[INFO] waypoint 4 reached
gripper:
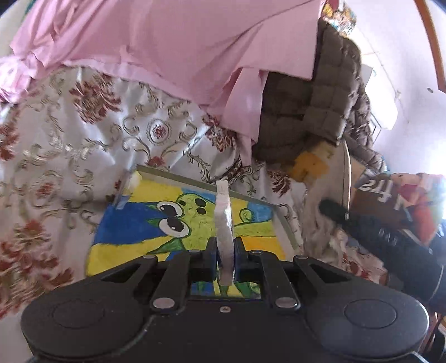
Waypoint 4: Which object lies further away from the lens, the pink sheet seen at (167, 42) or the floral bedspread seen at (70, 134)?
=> The pink sheet.
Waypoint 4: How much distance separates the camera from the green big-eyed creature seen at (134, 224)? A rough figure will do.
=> About 31 centimetres.
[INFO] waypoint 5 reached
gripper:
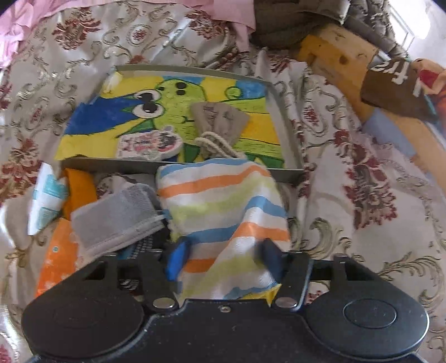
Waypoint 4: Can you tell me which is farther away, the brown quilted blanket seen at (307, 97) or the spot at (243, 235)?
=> The brown quilted blanket seen at (307, 97).
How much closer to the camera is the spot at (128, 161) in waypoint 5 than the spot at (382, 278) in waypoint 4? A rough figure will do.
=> 9 centimetres.
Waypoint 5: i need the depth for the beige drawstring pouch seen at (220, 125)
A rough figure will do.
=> About 27 centimetres.
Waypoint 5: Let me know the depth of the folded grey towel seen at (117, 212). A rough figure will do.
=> About 15 centimetres.
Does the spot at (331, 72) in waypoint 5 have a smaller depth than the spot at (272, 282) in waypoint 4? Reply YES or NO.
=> NO.
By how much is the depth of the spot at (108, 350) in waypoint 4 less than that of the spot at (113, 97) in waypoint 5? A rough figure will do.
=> 28 centimetres.
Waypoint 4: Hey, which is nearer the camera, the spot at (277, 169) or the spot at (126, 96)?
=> The spot at (126, 96).
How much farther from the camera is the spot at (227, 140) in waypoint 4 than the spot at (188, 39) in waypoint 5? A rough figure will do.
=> 20 centimetres.
